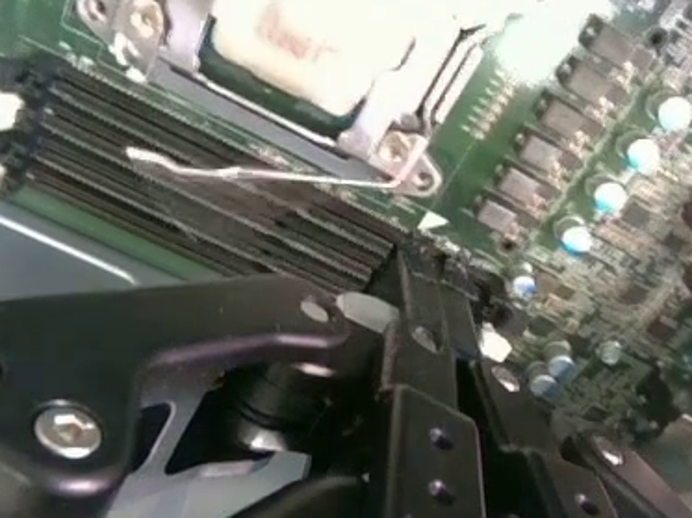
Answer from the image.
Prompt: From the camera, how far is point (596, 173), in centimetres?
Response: I'd estimate 20.3 centimetres.

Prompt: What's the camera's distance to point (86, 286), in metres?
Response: It's about 0.211 metres away.

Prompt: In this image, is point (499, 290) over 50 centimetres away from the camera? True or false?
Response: False.

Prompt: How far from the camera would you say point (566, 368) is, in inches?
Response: Roughly 9.0 inches from the viewpoint.

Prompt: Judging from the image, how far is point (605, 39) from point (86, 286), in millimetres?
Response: Roughly 153 millimetres.

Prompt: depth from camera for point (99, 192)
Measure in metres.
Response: Estimated at 0.212 metres.

